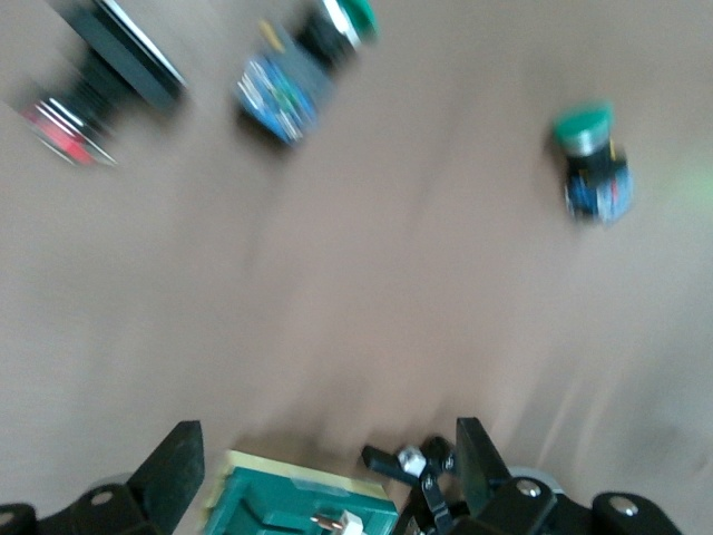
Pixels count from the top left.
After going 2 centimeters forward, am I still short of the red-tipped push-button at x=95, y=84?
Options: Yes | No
Yes
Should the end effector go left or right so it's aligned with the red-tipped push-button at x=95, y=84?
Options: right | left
left
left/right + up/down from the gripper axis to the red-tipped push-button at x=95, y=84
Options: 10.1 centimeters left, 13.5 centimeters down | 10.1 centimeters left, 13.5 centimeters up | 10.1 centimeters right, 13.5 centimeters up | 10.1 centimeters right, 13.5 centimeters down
10.1 centimeters left, 13.5 centimeters up
